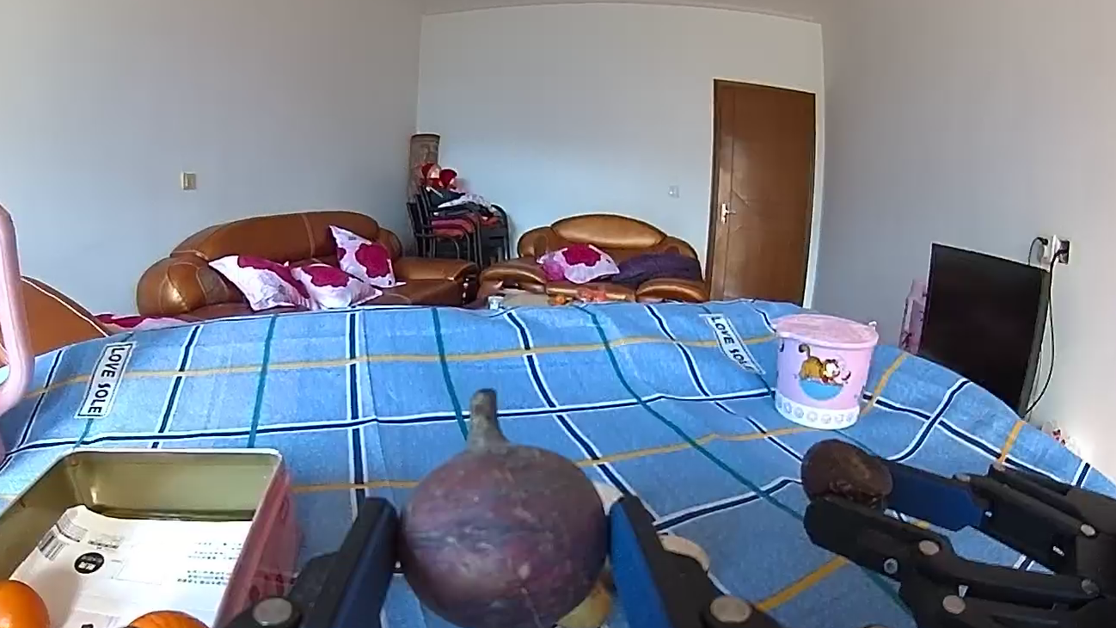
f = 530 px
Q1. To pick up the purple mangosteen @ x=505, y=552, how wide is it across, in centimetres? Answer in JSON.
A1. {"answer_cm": 4.3}

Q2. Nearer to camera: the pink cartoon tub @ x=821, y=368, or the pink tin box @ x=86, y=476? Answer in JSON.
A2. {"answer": "pink tin box"}

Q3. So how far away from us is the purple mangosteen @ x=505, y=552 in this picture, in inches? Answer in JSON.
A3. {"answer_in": 3.9}

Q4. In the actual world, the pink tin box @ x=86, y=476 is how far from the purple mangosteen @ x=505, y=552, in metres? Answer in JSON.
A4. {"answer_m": 0.280}

